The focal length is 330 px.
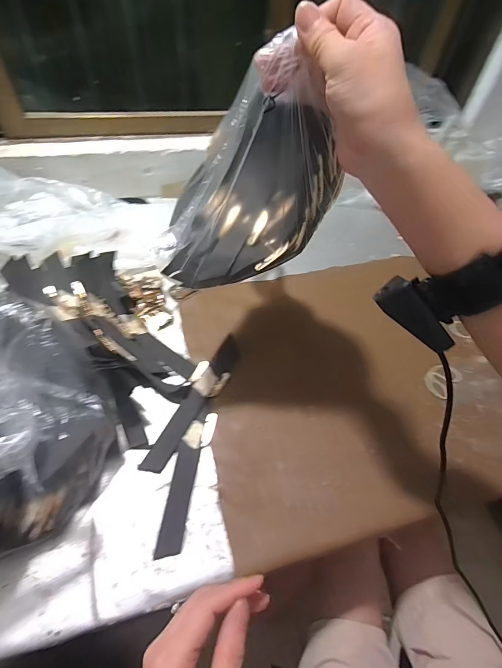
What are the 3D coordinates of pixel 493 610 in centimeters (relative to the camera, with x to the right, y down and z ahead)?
(70.8, 80.7, 97.1)

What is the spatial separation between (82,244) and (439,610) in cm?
85.9

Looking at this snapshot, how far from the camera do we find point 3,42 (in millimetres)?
665

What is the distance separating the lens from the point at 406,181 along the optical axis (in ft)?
0.75

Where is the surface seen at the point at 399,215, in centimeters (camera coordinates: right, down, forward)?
(11.2, -8.9, 25.2)

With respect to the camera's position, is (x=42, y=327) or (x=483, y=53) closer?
(x=42, y=327)

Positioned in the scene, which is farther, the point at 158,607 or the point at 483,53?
the point at 483,53

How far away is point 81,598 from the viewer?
1.137 feet

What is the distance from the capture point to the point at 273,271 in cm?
67.8

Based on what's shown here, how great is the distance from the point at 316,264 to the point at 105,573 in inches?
25.30

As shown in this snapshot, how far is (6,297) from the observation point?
392 millimetres

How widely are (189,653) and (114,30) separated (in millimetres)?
1015

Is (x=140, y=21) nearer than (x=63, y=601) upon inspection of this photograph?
No

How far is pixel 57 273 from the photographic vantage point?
0.54m

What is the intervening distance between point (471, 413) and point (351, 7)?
51.6 cm

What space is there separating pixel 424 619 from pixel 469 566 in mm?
741

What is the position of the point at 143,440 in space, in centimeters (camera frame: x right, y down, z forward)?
(-14.7, 14.6, 45.6)

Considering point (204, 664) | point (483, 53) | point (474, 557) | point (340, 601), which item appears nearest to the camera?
point (204, 664)

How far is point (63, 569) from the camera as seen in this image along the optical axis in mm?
359

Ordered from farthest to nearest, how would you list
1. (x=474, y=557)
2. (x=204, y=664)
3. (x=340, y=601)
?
1. (x=474, y=557)
2. (x=340, y=601)
3. (x=204, y=664)

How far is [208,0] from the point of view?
2.286 feet

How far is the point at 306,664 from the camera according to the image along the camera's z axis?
1.613ft

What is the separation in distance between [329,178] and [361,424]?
1.107 feet
